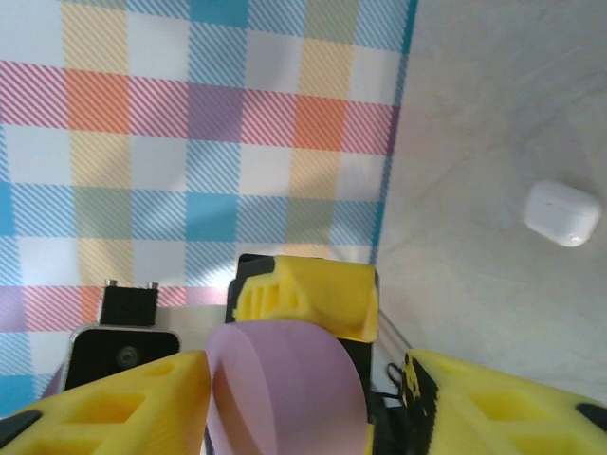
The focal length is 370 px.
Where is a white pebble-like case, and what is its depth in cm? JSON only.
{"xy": [561, 211], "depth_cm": 29.2}
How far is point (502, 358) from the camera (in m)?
0.374
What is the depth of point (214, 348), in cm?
9.6
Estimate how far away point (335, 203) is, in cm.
68.6
